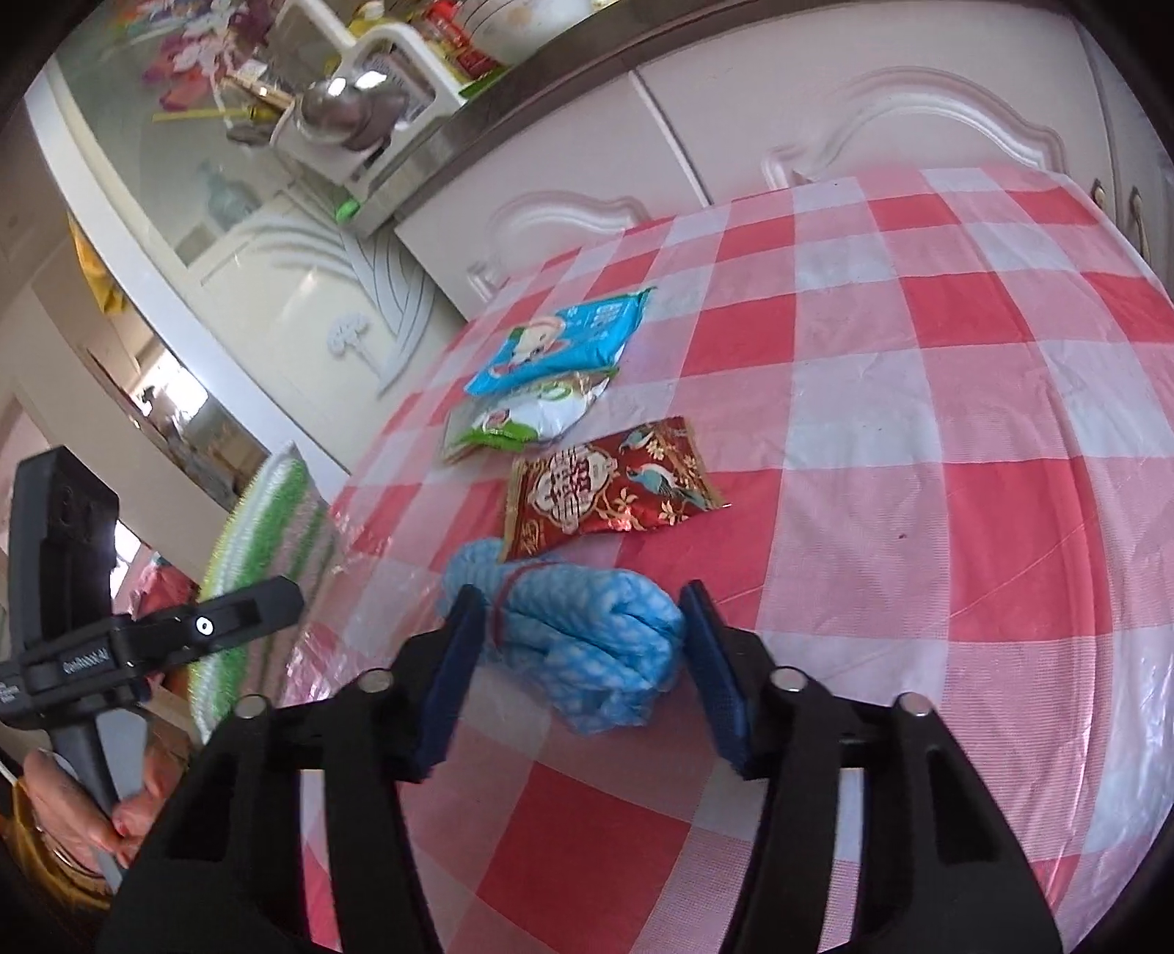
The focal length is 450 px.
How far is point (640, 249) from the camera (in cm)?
33.9
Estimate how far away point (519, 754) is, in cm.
12.7
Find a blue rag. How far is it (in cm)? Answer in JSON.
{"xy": [596, 637], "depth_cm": 9.8}
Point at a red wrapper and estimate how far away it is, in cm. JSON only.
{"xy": [642, 478], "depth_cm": 15.6}
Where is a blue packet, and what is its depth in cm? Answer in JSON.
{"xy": [588, 336], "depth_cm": 24.1}
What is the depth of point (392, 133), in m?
0.365
